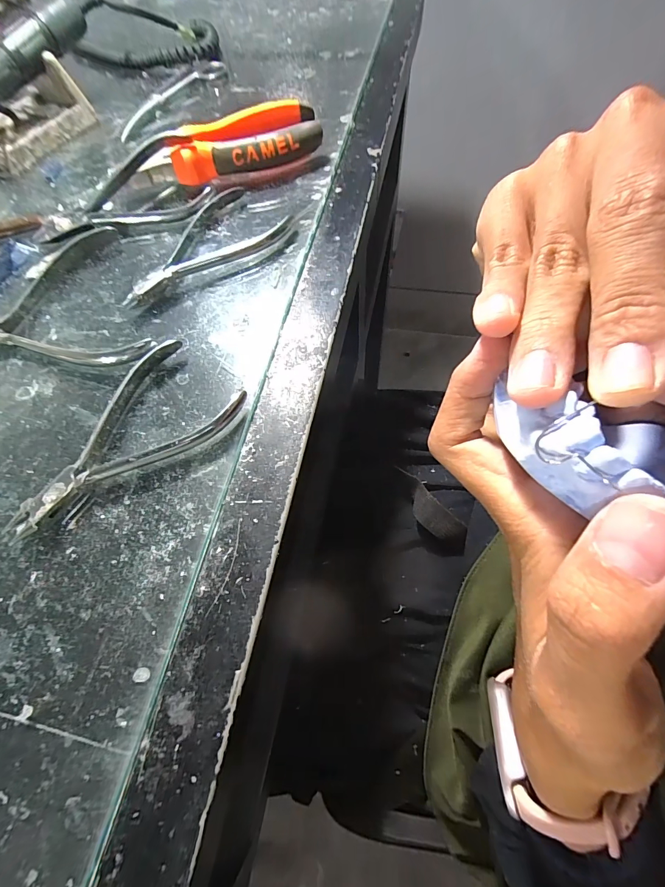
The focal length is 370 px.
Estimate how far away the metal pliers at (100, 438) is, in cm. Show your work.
Edges: (179, 340), (19, 538)
Real size parallel to the image plane ≈ 13.1 cm
Size in pixels = sqrt((179 - 19)^2 + (538 - 340)^2) = 255 px
Depth = focal length * real size / size in pixels = 370 * 13.1 / 255 = 19.0 cm
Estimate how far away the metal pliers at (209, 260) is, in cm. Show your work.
Edges: (126, 299), (294, 227)
Real size parallel to the image plane ≈ 12.0 cm
Size in pixels = sqrt((294 - 126)^2 + (299 - 227)^2) = 183 px
Depth = focal length * real size / size in pixels = 370 * 12.0 / 183 = 24.3 cm
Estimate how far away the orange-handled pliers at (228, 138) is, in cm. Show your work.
Edges: (171, 165), (319, 123)
Real size parallel to the image plane ≈ 11.4 cm
Size in pixels = sqrt((319 - 171)^2 + (165 - 123)^2) = 154 px
Depth = focal length * real size / size in pixels = 370 * 11.4 / 154 = 27.4 cm
